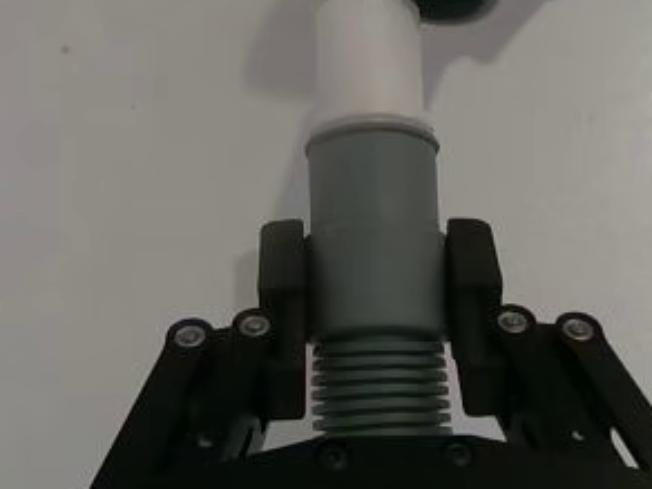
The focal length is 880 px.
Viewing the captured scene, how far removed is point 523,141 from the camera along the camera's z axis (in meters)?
0.251

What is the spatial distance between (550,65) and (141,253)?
133 millimetres

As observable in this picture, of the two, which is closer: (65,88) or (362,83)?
(362,83)

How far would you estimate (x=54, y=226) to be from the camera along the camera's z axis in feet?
0.878

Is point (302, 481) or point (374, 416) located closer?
point (302, 481)

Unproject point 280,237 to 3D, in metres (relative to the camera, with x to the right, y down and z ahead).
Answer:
(-0.008, -0.002, 0.165)

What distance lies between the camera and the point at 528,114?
0.253 meters

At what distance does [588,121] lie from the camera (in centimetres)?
25.0

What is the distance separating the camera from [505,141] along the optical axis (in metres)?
0.252

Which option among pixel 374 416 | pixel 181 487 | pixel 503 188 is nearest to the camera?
pixel 181 487

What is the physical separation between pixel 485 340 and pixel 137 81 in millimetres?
167

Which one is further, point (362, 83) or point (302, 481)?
point (362, 83)

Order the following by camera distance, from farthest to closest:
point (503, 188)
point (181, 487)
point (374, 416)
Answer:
point (503, 188)
point (374, 416)
point (181, 487)

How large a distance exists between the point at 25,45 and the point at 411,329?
19.1 cm

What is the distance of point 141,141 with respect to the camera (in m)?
0.273

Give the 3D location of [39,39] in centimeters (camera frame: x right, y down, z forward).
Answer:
(-9.5, -6.8, 28.6)

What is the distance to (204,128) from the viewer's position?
0.271m

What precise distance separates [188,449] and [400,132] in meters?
0.069

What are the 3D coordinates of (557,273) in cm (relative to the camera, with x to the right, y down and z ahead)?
(6.2, 0.8, 23.8)

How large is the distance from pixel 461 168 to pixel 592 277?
1.86 inches

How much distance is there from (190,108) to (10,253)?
6.9cm

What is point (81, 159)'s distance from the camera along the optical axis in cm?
27.4

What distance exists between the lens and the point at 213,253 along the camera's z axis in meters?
0.260
